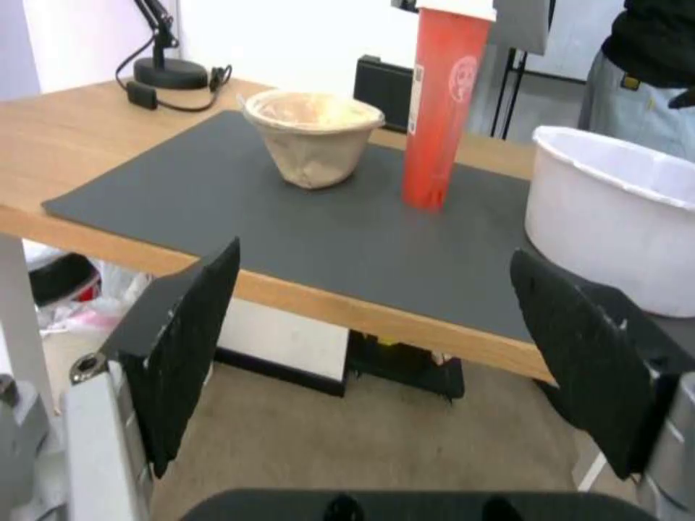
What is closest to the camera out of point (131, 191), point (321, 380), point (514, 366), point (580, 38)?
point (514, 366)

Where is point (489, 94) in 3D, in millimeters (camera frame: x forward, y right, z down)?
(2856, 1187, -1024)

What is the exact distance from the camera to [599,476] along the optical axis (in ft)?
3.77

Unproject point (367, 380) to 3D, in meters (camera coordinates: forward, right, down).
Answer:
(1.317, 0.084, 0.338)

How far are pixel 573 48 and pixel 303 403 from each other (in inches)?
106.59

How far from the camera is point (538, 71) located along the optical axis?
8.540 feet

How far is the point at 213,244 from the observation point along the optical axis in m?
0.31

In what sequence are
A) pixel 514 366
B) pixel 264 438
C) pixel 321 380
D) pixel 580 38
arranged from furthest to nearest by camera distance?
pixel 580 38
pixel 321 380
pixel 264 438
pixel 514 366

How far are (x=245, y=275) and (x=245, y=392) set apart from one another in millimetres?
988

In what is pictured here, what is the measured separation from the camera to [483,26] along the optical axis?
355mm

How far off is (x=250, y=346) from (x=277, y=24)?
784mm

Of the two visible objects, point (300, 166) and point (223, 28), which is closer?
point (300, 166)

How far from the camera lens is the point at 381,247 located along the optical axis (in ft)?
1.13

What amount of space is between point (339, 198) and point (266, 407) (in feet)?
2.92

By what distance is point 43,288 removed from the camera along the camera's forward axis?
2.763 feet

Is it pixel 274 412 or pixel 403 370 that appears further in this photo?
pixel 403 370

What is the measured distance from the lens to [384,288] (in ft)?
0.97

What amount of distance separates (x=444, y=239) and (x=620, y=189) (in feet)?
0.52

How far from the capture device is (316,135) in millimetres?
370

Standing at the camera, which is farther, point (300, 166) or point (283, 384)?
point (283, 384)

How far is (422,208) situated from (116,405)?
1.294 feet

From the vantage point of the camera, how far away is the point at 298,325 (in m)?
1.19

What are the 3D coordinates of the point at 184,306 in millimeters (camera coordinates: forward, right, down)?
(90, -41, 9)
